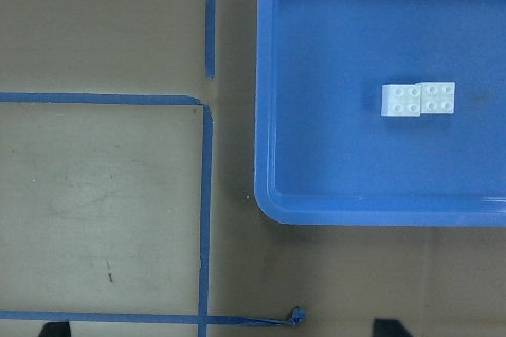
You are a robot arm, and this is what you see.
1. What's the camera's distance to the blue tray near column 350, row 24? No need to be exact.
About 51 cm
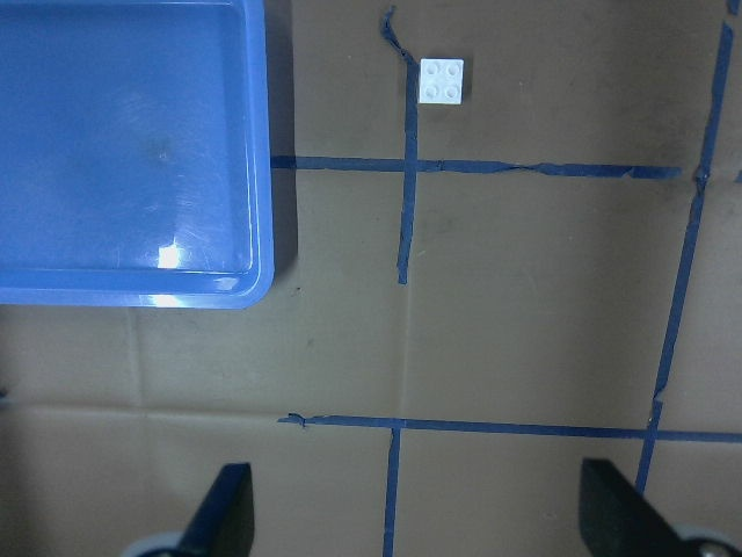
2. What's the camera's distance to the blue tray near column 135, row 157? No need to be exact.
About 45 cm
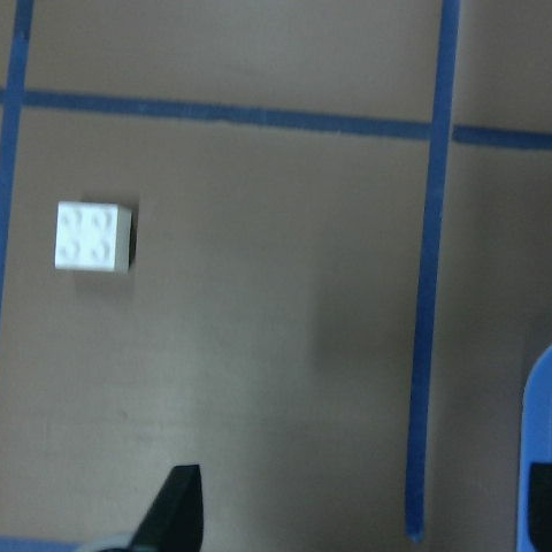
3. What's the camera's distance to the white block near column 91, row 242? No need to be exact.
About 29 cm
